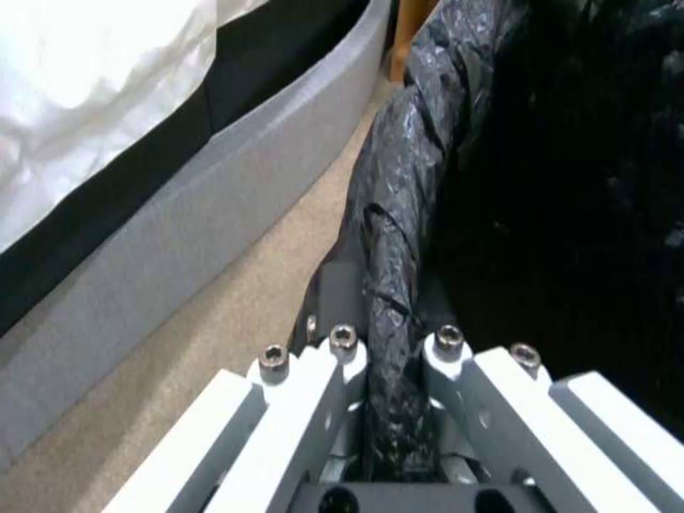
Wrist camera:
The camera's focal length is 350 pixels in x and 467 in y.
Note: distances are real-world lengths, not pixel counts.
[request] Measure how far the point at [587, 110] and the point at [225, 231] are from each other.
[reply] 54.5 centimetres
[request] What is the distance between the camera and the point at [174, 29]?
[reply] 33.7 centimetres
[request] Is the point at [195, 162] more remote from the camera than the point at [282, 135]?
[reply] nope
[request] Report the depth value at the point at [140, 400].
[reply] 51.0 centimetres
[request] farther from camera: the point at [225, 231] or the point at [177, 144]?
[reply] the point at [225, 231]
[request] Could you estimate how far the point at [587, 110] is from the camera?
[reply] 17.8 centimetres
